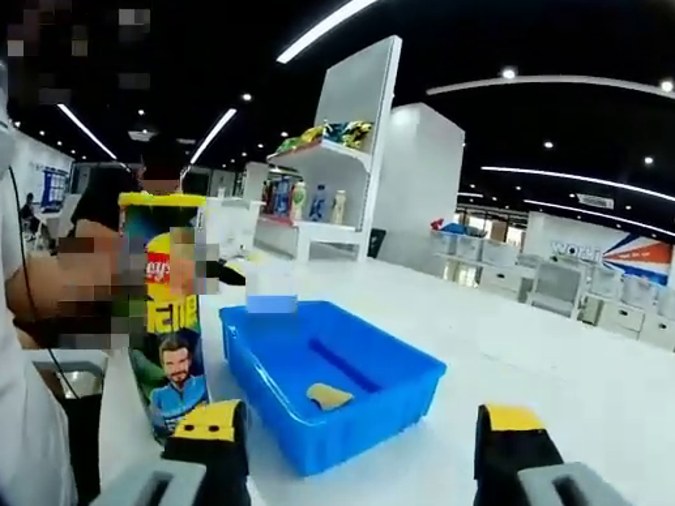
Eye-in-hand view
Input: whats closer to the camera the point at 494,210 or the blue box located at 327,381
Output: the blue box located at 327,381
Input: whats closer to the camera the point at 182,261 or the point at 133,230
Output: the point at 133,230
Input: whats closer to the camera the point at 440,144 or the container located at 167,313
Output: the container located at 167,313
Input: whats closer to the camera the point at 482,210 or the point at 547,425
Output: the point at 547,425
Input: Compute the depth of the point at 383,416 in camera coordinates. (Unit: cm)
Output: 19.5 cm
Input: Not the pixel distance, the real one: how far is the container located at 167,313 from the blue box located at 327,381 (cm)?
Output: 22.4 cm
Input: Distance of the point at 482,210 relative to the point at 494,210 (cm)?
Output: 25.4 cm
